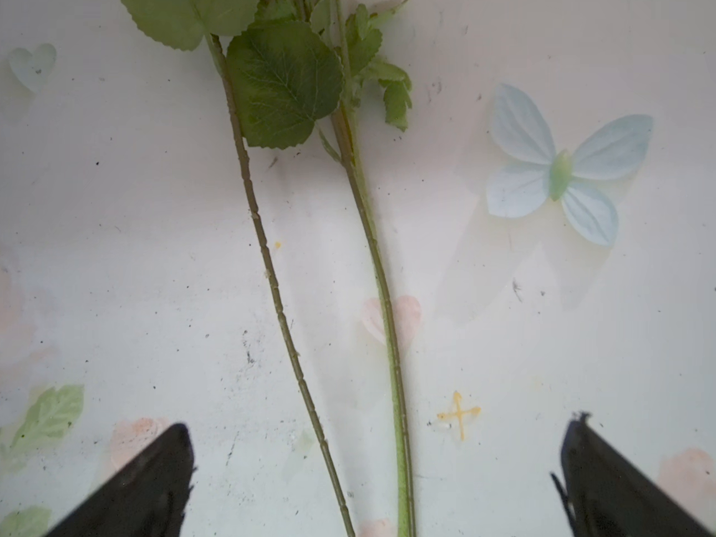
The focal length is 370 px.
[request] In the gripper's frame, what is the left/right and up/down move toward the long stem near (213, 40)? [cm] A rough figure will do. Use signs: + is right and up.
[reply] -9, 8
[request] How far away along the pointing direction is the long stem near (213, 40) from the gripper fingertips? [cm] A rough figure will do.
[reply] 17
